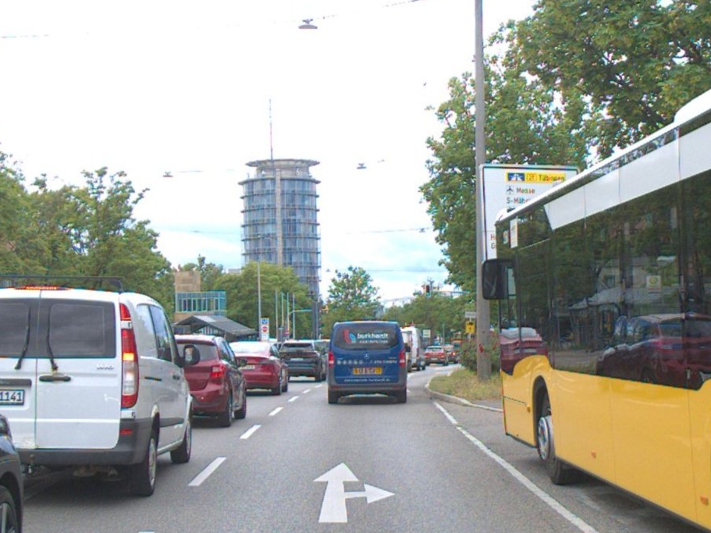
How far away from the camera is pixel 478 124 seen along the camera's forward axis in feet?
113

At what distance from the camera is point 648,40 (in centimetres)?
1529

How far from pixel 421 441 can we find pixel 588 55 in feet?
19.1

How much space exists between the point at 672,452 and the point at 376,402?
68.8ft

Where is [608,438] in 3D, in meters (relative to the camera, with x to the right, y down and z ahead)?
(2.14, 1.39, 10.55)

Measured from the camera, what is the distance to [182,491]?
12.7 meters

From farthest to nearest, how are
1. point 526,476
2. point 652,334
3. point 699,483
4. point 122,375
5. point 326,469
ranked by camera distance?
point 326,469, point 526,476, point 122,375, point 652,334, point 699,483

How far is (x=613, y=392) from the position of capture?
1025 cm

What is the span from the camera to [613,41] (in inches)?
608

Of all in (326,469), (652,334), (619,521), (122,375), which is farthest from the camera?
(326,469)

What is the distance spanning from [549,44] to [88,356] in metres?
7.94

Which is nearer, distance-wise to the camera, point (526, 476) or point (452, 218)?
point (526, 476)

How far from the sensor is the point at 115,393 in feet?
36.4

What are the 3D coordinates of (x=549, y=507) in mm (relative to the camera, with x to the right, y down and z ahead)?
(1747, 2071, 11238)

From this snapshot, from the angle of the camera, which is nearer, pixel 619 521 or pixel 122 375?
pixel 619 521

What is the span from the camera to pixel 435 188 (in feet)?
122

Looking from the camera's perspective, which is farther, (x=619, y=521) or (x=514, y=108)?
(x=514, y=108)

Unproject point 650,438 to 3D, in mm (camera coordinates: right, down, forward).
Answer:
(2188, 1212, 9242)

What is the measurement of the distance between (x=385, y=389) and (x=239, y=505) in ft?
56.8

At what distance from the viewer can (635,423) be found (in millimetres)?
9608

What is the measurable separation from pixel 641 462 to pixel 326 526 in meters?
2.61

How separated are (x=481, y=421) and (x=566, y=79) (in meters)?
6.88

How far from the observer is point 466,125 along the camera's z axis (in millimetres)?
35970
